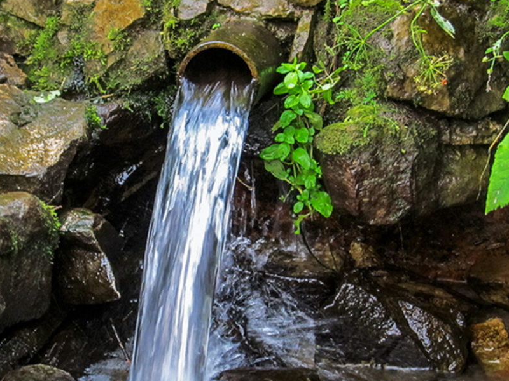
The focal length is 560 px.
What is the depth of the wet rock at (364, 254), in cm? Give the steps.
Opposite edges: (350, 255), (378, 255)
Real size ≈ 24.4 cm
Apparent size = 378 − 350 = 28 px
Depth = focal length × real size ÷ apparent size = 560 × 24.4 ÷ 28 = 488.0 cm
